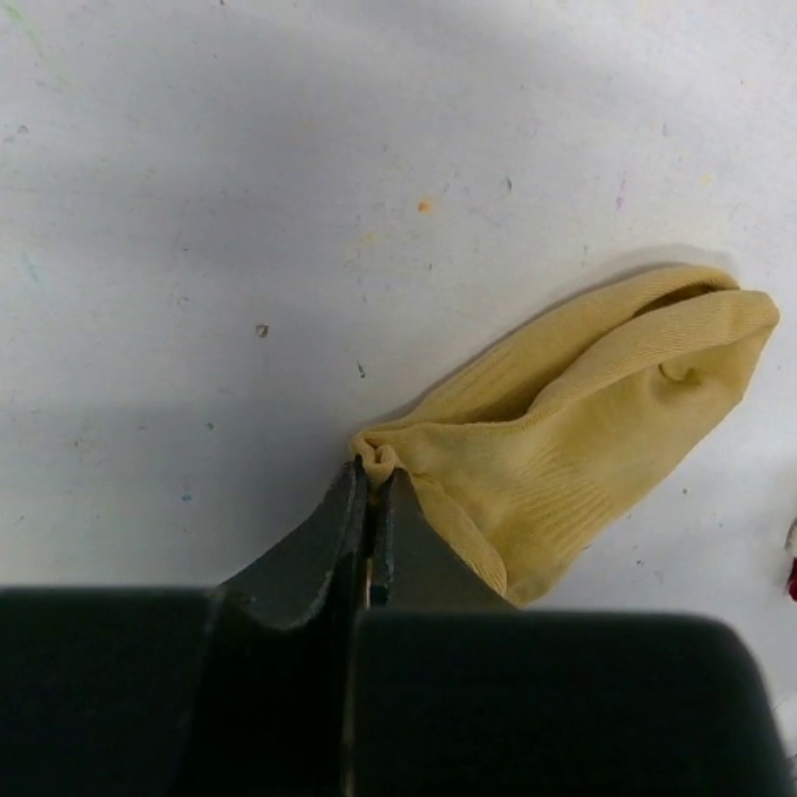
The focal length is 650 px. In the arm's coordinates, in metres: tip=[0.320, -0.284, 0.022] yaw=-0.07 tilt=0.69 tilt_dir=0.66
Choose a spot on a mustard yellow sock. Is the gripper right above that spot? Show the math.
Mustard yellow sock: at (553, 432)
Where the gripper would land: (356, 457)
Error right in the picture ~ 0.048 m
Error up in the picture ~ 0.001 m
Picture right, in the arm's axes = (cos(yaw), sin(yaw)) = (cos(-0.07), sin(-0.07)) = (0.998, -0.070)
Picture up, in the arm's axes = (-sin(yaw), cos(yaw)) = (0.070, 0.998)
Move = error right * picture right + error up * picture up = 0.048 * (0.998, -0.070) + 0.001 * (0.070, 0.998) = (0.048, -0.002) m
New position = tip + move = (0.320, -0.284) + (0.048, -0.002) = (0.368, -0.286) m
Distance to move = sqrt(0.048**2 + (-0.002)**2) = 0.048 m
Lined up (within 0.02 m)? 0.048 >= 0.02, so no
